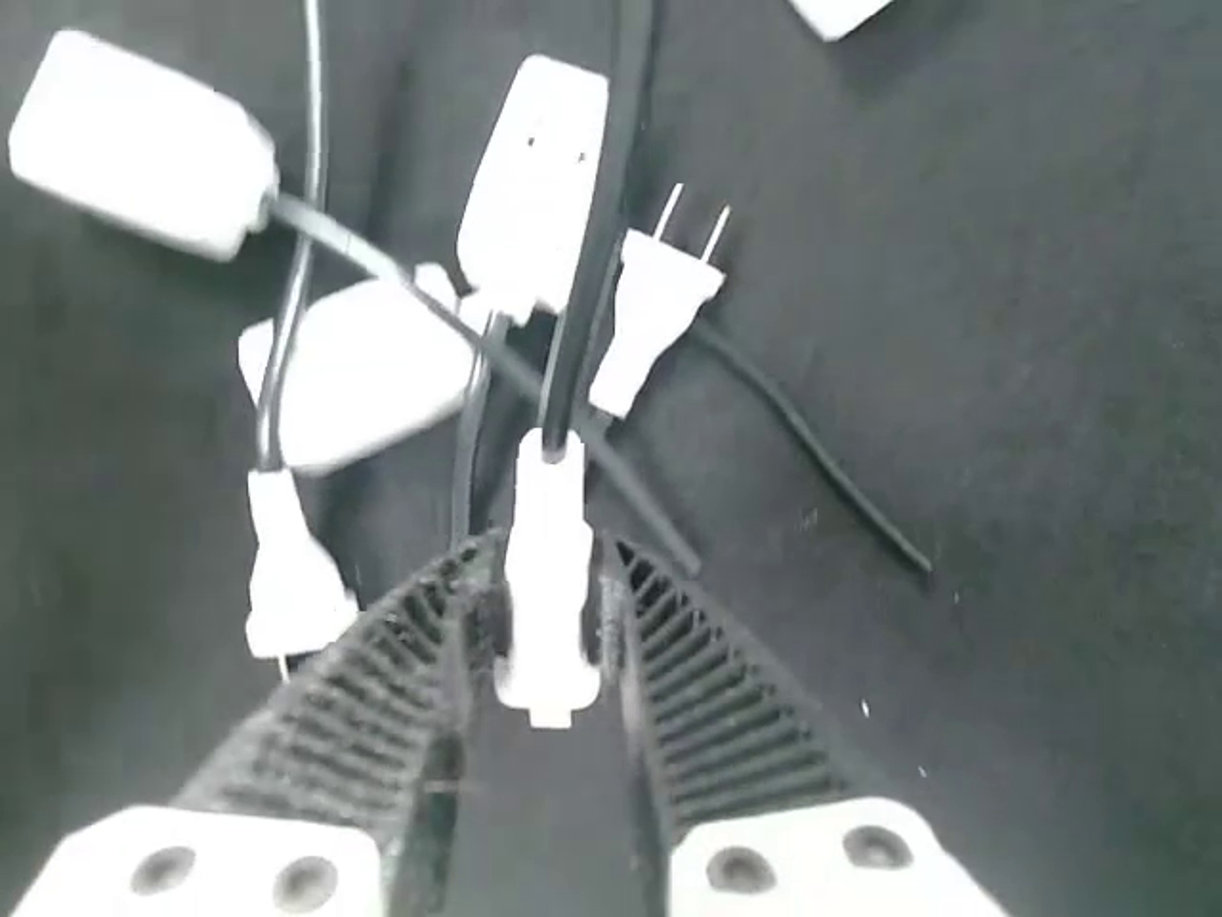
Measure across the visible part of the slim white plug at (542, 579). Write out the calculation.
Physical span ≈ 1.2 cm
Edges: (505, 579), (589, 579)
Span in pixels = 589 - 505 = 84 px
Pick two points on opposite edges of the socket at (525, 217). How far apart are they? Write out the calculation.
Physical span ≈ 5.6 cm
Edges: (499, 315), (567, 64)
Span in pixels = √((567 - 499)² + (315 - 64)²) = 260 px
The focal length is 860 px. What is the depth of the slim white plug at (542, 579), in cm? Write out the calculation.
Depth = focal length · physical span / span in pixels = 860 · 1.2 / 84 = 12.3 cm
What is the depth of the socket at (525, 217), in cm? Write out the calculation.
Depth = focal length · physical span / span in pixels = 860 · 5.6 / 260 = 18.5 cm
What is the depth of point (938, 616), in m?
0.210
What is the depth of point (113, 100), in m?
0.177
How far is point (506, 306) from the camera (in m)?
0.185
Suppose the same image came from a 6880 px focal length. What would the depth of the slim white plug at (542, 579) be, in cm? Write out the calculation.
Depth = focal length · physical span / span in pixels = 6880 · 1.2 / 84 = 98.3 cm
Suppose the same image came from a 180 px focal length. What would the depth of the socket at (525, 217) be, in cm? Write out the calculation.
Depth = focal length · physical span / span in pixels = 180 · 5.6 / 260 = 3.9 cm
